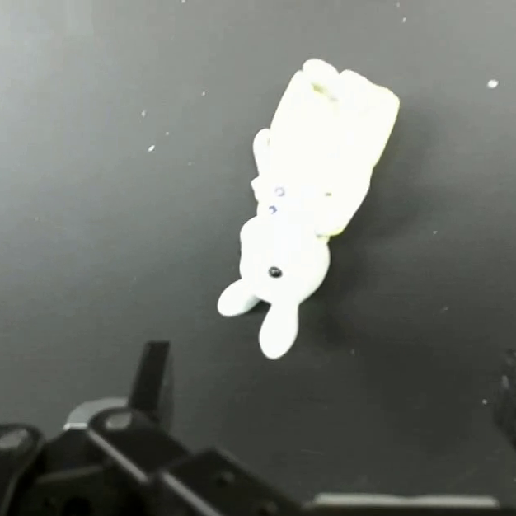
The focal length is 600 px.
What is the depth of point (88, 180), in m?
0.234
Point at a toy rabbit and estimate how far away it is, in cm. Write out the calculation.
Position in the image: (318, 147)
Edges: (238, 314), (355, 73)
Size in pixels = sqrt((355 - 238)^2 + (314 - 73)^2) = 268 px
Physical size ≈ 9.5 cm
Distance = focal length * physical size / size in pixels = 600 * 9.5 / 268 = 21.3 cm
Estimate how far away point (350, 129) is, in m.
0.193
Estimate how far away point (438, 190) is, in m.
0.212
